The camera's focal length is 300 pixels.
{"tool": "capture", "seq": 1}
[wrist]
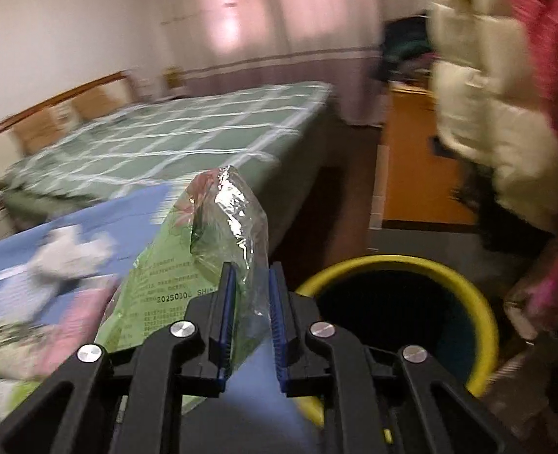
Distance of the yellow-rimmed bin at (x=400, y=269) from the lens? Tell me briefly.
About 0.36 m.

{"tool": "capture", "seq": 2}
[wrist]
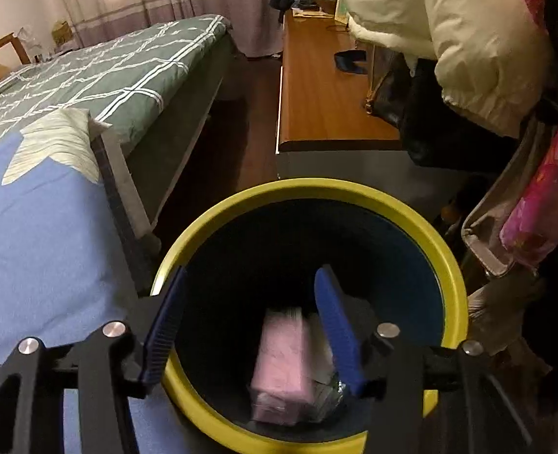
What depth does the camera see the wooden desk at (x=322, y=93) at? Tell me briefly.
0.67 m.

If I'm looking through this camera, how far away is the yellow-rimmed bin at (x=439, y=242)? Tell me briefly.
Somewhere near 0.22 m.

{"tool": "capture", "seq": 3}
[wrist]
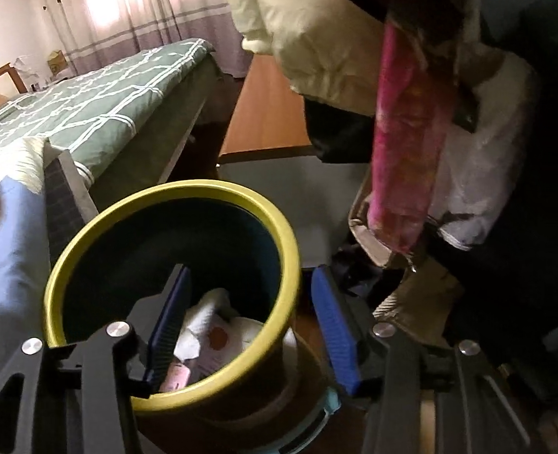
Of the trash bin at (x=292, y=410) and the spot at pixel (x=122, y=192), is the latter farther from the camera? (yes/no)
yes

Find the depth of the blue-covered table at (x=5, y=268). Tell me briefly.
Around 0.18 m.

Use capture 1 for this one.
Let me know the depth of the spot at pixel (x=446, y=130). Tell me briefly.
Depth: 0.39 m.

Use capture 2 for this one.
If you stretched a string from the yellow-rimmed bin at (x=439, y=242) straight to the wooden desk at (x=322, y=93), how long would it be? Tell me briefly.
approx 0.57 m

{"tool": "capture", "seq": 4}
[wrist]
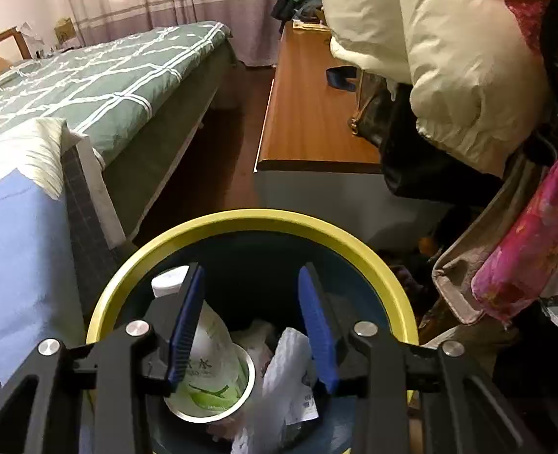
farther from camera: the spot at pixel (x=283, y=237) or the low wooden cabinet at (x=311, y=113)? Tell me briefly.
Probably the low wooden cabinet at (x=311, y=113).

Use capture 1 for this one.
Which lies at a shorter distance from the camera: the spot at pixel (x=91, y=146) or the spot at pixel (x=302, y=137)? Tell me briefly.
That's the spot at pixel (x=302, y=137).

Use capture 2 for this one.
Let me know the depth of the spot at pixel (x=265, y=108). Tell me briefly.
The camera is 2.00 m from the spot at pixel (x=265, y=108).

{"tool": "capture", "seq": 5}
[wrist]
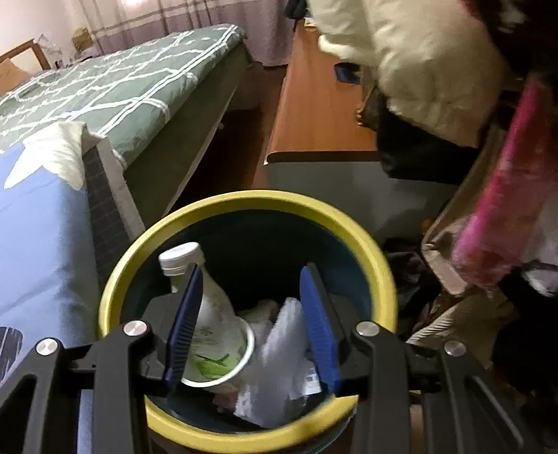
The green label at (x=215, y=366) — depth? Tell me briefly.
0.28 m.

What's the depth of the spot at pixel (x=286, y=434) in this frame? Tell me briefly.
The camera is 0.15 m from the spot at pixel (x=286, y=434).

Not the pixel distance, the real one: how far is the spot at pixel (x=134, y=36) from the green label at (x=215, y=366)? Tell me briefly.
Close to 3.35 m.

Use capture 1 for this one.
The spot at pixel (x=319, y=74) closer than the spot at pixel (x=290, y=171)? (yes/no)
no

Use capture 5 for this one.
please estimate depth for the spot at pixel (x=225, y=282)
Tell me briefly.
It's 0.35 m away.

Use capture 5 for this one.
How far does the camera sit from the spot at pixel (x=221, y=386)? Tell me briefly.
Estimated at 0.26 m.

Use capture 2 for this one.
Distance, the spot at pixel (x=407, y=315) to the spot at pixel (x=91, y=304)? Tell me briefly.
Just about 0.26 m.

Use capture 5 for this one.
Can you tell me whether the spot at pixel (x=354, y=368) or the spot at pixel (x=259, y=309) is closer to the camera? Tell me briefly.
That would be the spot at pixel (x=354, y=368).

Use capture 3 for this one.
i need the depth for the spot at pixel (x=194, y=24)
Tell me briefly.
Estimated at 2.28 m.

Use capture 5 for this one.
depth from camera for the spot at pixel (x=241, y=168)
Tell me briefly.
It's about 1.69 m away.

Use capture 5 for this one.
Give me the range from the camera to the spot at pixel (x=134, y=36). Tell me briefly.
2.42 m.

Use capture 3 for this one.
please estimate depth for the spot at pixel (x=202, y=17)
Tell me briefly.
2.25 m, roughly.

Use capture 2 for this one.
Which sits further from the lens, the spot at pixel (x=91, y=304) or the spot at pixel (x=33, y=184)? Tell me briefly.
The spot at pixel (x=33, y=184).

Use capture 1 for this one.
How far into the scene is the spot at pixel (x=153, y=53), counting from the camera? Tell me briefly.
Its depth is about 2.96 m.

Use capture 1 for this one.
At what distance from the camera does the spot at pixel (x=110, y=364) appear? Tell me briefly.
Maybe 0.06 m.

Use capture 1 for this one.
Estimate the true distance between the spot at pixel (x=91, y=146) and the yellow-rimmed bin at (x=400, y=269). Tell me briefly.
My estimate is 2.14 m.

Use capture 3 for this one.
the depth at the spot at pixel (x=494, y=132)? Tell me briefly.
Maybe 0.12 m.

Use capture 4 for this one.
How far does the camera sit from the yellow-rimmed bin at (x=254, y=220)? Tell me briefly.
It's roughly 0.26 m from the lens.

